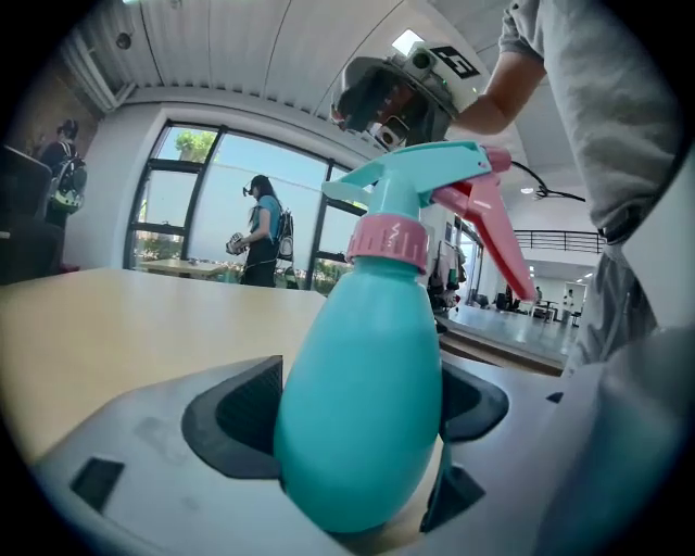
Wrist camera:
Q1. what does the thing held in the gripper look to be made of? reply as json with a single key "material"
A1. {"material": "plastic"}

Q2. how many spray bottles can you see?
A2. there's just one spray bottle.

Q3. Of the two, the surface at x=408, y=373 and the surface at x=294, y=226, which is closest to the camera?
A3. the surface at x=408, y=373

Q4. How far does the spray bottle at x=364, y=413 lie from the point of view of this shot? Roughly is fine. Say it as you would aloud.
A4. six centimetres

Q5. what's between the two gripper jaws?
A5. a teal spray bottle

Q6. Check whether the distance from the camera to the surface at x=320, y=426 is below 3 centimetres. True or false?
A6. false

